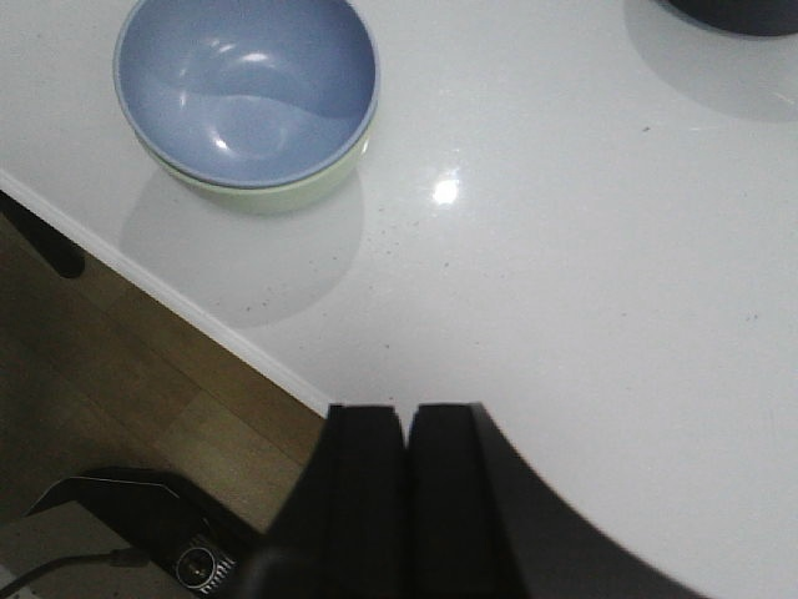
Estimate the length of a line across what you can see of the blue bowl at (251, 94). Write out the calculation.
True size ≈ 12.9 cm
Opposite edges: (117, 94), (375, 94)
Apparent size = 375 − 117 = 258 px
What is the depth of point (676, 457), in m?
0.319
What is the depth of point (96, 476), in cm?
100.4
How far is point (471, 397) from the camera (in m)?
0.328
